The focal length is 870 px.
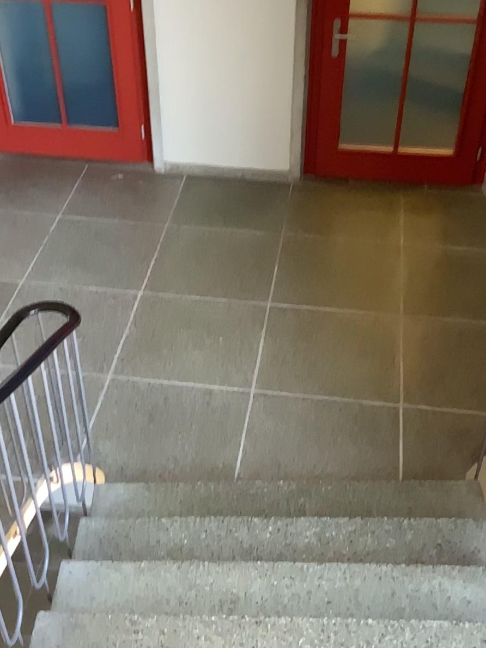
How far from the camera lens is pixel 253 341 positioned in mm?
4539

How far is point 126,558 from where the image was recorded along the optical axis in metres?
3.09

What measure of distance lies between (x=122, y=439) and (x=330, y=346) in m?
1.20

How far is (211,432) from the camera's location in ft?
13.3

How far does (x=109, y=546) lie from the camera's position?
3.19 m

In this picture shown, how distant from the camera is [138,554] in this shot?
3.12 metres

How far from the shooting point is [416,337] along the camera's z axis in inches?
177

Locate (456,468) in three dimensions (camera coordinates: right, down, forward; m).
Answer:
(0.97, 0.65, 3.95)

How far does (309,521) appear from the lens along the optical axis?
340 centimetres

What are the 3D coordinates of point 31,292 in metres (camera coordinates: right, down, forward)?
(-1.17, -0.17, 4.81)

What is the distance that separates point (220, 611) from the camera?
8.96 feet

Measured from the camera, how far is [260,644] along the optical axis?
261 centimetres

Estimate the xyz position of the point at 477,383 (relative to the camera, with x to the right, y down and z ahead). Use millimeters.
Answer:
(1148, 287, 4266)
